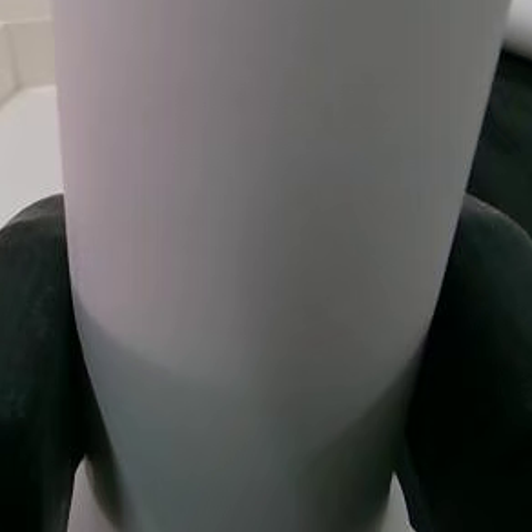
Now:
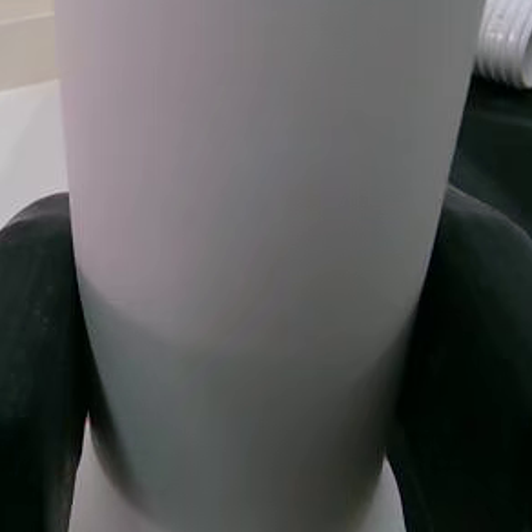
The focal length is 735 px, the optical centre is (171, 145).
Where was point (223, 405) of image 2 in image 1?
moved
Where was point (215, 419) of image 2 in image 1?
moved
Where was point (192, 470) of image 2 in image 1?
moved
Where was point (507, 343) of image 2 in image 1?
on the gripper
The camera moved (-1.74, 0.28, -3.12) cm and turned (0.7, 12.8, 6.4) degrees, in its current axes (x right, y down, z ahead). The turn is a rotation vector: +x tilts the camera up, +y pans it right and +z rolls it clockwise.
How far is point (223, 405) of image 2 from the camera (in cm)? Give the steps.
Match in image 1: it moved, so can't triangulate
Depth by eye ≈ 6.5 cm
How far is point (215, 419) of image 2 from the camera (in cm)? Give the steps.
Match in image 1: it moved, so can't triangulate
Depth by eye ≈ 6.6 cm
